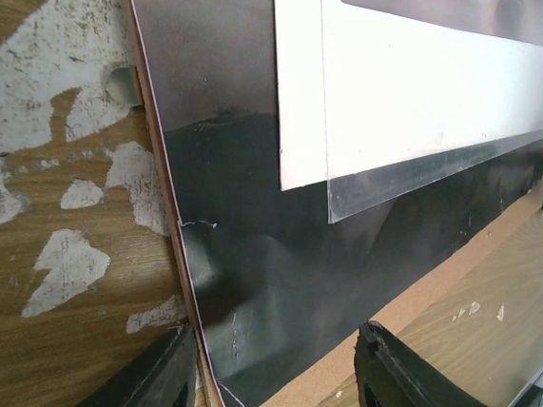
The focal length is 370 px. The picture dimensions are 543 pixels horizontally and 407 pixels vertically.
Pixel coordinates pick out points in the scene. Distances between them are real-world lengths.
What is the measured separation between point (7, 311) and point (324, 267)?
0.291ft

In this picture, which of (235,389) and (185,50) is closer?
(185,50)

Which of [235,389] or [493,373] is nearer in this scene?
[235,389]

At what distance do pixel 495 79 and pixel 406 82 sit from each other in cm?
8.7

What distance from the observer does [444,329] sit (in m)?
0.215

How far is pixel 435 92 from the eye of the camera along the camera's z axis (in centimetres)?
15.4

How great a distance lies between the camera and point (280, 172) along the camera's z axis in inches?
4.13

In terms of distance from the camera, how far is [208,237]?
0.306 ft

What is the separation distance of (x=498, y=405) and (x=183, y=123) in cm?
40.2

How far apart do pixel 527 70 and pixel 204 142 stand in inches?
8.76

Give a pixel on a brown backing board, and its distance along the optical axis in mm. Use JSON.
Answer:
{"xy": [409, 305], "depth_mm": 175}

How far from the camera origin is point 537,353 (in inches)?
16.44

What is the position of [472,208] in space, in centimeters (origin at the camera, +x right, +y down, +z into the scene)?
(11.1, 0.3, 20.5)

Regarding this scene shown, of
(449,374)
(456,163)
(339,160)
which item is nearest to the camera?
(339,160)

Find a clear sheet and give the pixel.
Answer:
(420, 170)

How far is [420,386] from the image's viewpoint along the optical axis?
62 mm

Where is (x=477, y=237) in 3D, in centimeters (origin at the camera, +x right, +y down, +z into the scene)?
(12.3, 2.0, 22.0)

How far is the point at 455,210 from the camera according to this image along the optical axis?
19.0 centimetres

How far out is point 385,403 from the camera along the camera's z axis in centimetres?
7.5
